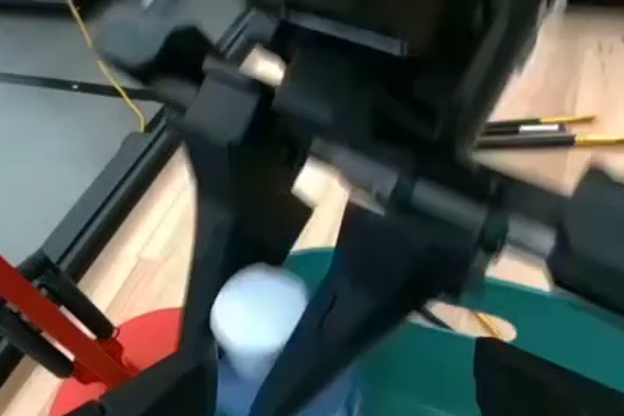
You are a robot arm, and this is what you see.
fingertips past the white cap seen at (263, 296) after moving the gripper 2 cm forward? (yes/no)
no

Looking at this photo, which direction (right or left) should the gripper shift to avoid the white cap seen at (263, 296)?
right

